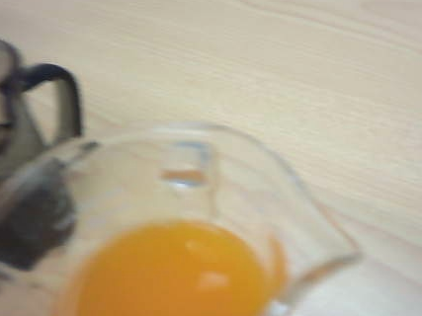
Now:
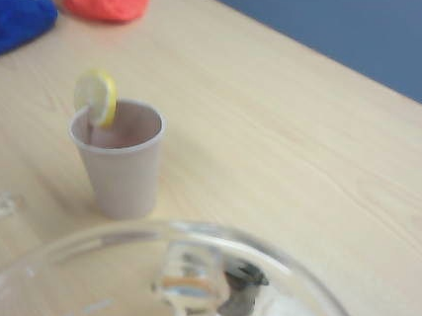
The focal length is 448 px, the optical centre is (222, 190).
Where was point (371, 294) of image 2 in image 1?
[320, 116]
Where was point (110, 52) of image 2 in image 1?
out of view
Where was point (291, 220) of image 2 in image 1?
[161, 57]
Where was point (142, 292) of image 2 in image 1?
out of view
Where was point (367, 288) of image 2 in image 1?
[310, 110]
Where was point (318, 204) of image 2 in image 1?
[206, 28]
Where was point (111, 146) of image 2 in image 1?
out of view
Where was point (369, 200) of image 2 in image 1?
[287, 3]
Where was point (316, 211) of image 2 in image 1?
[204, 36]
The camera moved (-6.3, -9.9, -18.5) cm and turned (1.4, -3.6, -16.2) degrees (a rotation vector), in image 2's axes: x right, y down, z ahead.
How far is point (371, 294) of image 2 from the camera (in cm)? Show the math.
In image 1: (320, 116)
Lens distortion: small
With the camera's turn undone = (320, 116) rotated by (-1.4, 3.6, 16.2) degrees = (365, 161)
Parallax in y = 161 - 294 = -133 px
Pixels from centre = 161 - 190 = -29 px
Depth = (focal length * move down - pixels from centre * move ahead) / parallax = (448 * (-9.9) - (-29) * (-18.5)) / (-133) = (-4435.2 - 536.5) / (-133) = -4971.7 / (-133) = 37.4 cm
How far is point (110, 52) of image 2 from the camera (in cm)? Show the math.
In image 1: out of view, so can't triangulate
Estimated depth ≈ 64.6 cm
